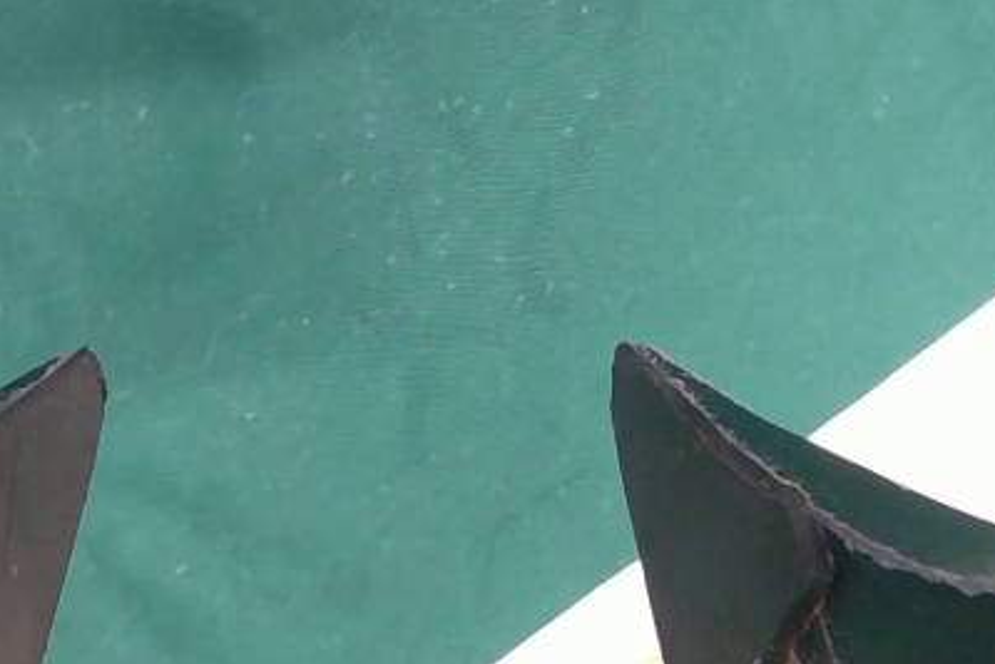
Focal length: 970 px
1. Robot self-check: advance 5 inches in gripper direction; still short of the green cloth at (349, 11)?
no
2. Sideways adjustment for the green cloth?
0.2 inches to the left
